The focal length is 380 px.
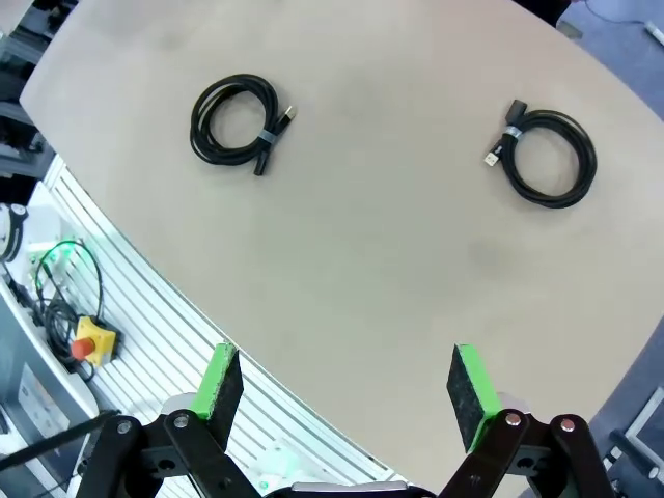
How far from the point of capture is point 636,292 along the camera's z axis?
0.365m

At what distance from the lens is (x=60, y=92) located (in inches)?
21.51

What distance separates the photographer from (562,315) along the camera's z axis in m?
0.387

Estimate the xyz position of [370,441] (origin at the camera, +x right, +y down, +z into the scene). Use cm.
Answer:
(4.6, 22.9, 42.8)

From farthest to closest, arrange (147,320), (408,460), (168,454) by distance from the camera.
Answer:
(147,320) > (408,460) > (168,454)

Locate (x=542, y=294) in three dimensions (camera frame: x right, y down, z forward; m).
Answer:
(0.243, 0.043, 0.392)

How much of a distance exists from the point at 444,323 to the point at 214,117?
39.7cm

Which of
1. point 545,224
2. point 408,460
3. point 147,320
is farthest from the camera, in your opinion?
point 147,320

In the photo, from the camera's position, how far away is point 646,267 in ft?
1.188

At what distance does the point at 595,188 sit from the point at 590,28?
4.651 feet

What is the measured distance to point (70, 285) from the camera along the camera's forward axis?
0.708 meters

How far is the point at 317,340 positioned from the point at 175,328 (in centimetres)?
33.9

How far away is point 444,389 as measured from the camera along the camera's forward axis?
0.413m

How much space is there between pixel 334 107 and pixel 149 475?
0.435m

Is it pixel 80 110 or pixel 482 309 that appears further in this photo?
pixel 80 110

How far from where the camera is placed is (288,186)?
451 millimetres

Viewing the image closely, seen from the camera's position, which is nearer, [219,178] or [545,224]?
[545,224]

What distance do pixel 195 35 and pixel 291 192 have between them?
0.309 meters

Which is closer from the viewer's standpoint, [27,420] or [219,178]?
[219,178]

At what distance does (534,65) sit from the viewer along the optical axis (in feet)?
1.283

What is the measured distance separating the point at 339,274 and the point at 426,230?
112 mm

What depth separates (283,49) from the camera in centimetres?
45.5

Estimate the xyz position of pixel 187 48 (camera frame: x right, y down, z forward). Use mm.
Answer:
(-224, -319, 485)
